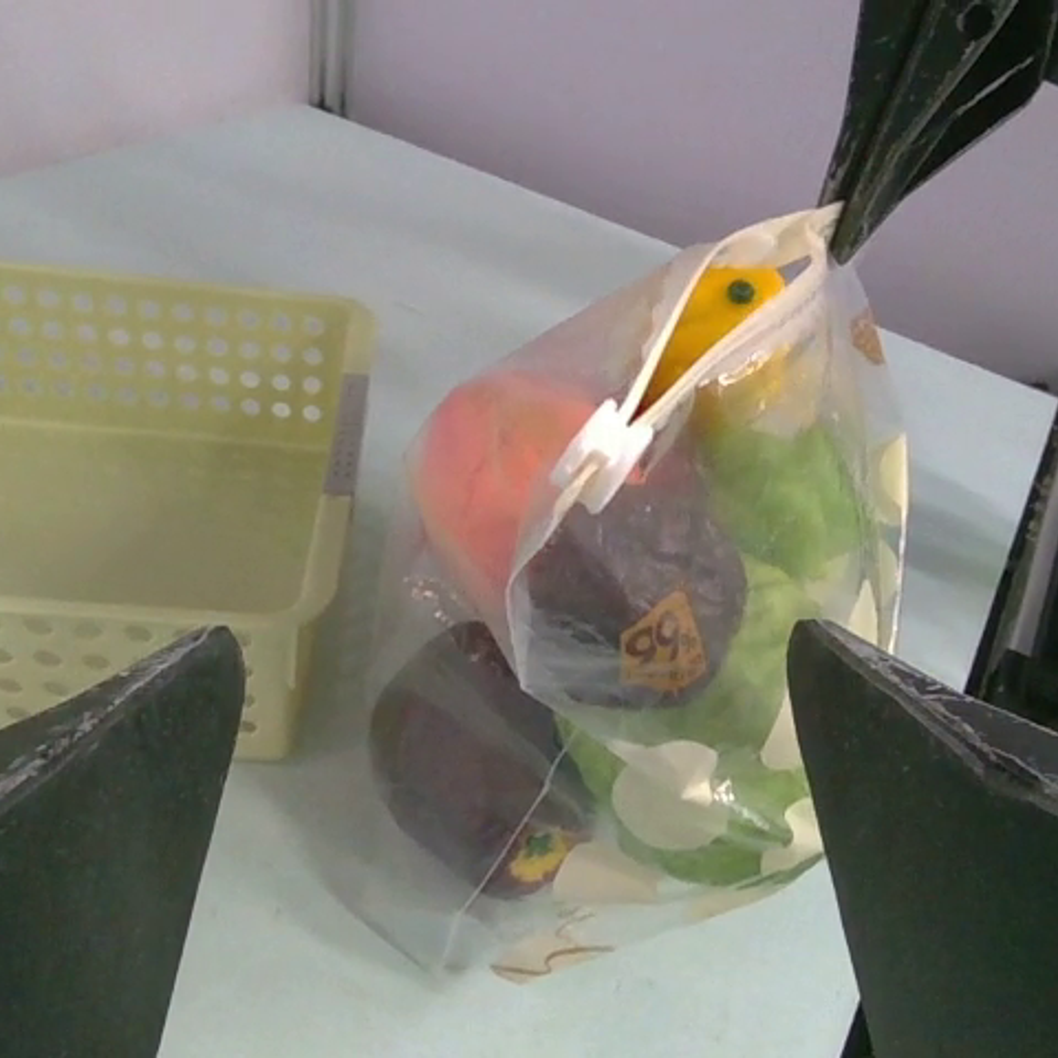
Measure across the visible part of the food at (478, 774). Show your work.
True size ≈ 6.8 cm
Edges: (401, 671), (552, 874)
Size in the image = √((552 − 401)² + (874 − 671)²) = 253 px
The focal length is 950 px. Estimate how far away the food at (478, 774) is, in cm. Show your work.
Depth = focal length × true size ÷ size in the image = 950 × 6.8 ÷ 253 = 25.5 cm
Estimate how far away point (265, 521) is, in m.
0.441
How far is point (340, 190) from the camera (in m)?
0.749
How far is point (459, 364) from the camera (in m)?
0.574
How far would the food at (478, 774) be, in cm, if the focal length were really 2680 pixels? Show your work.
Depth = focal length × true size ÷ size in the image = 2680 × 6.8 ÷ 253 = 72.0 cm
